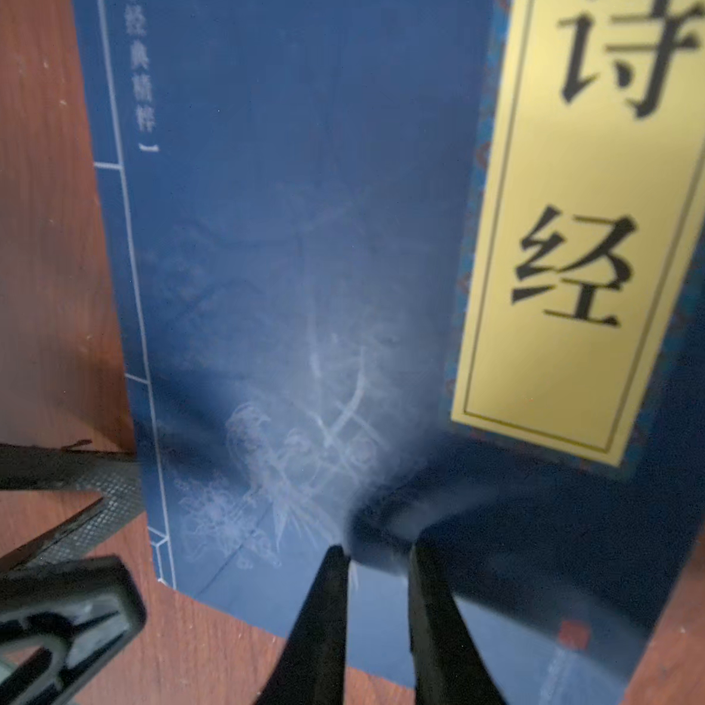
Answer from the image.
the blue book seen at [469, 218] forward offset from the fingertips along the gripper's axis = 0.4 in.
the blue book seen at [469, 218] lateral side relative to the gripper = Right.
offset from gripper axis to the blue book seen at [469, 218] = Right by 0.5 in and up by 2.9 in.
